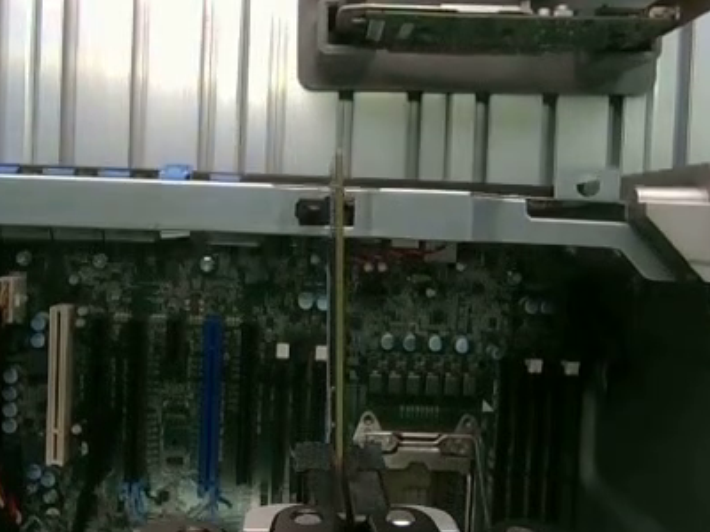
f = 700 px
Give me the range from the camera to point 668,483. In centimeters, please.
31.9 centimeters or so.
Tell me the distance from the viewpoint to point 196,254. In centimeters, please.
It's 37.9 centimeters away.
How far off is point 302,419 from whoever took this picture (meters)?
I'd say 0.387 meters.
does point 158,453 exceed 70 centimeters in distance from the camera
No
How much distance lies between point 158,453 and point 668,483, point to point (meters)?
They're about 0.255 meters apart.
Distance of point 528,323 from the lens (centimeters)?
39.9 centimeters, roughly.
